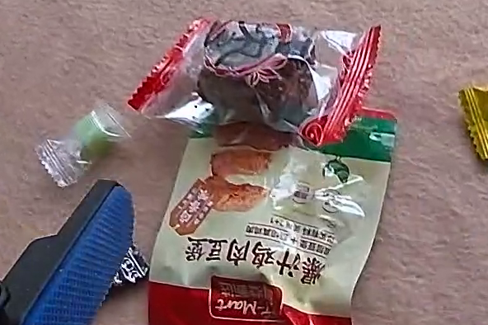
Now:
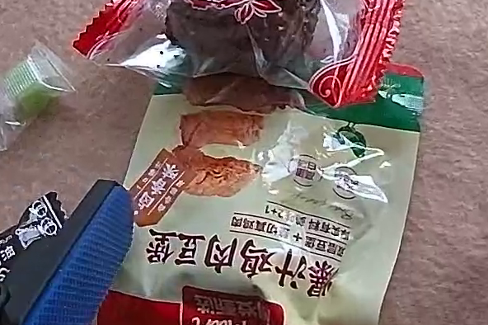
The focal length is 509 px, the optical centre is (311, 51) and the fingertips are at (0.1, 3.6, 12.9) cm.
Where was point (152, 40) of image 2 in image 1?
[188, 97]
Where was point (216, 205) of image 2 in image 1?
[236, 218]
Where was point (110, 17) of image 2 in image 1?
[155, 80]
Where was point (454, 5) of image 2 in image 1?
[425, 59]
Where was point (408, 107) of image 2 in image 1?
[382, 143]
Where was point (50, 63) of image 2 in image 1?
[109, 115]
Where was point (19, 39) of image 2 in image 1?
[82, 96]
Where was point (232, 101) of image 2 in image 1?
[248, 142]
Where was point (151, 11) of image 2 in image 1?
[187, 75]
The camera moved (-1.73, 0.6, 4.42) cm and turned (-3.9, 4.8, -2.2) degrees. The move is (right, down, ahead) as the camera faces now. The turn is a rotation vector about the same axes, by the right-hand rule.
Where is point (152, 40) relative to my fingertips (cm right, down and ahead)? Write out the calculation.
In image 1: (188, 97)
Lens distortion: too large to triangulate
Estimated depth ≈ 14.0 cm
Right of the camera = (x - centre x) * depth / focal length = (152 - 311) * 14.0 / 509 = -4.4 cm
Down from the camera = (y - centre y) * depth / focal length = (40 - 51) * 14.0 / 509 = -0.3 cm
From the fingertips = (right, down, depth) - fingertips = (-4.4, -0.3, 14.0) - (0.1, 3.6, 12.9) = (-4.5, -3.9, 1.1) cm
Between the fingers? no
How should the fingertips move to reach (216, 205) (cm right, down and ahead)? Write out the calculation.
In image 1: (236, 218)
Lens distortion: small
Without the rotation = (236, 218) rotated by (3.9, -4.8, 2.2) degrees = (188, 179)
Parallax in x = 188 - 216 = -28 px
Pixels from centre = 188 - 311 = -123 px
Depth = (focal length * move right - pixels from centre * move ahead) / parallax = (509 * (-1.73) - (-123) * 4.42) / (-28) = (-880.57 - (-543.66)) / (-28) = -336.91 / (-28) = 12.0 cm
Right of the camera ≈ -2.4 cm
Down from the camera ≈ 3.8 cm
From the fingertips = (right, down, depth) - fingertips = (-2.4, 3.8, 12.0) - (0.1, 3.6, 12.9) = (-2.5, 0.2, -0.9) cm
Between the fingers? maybe
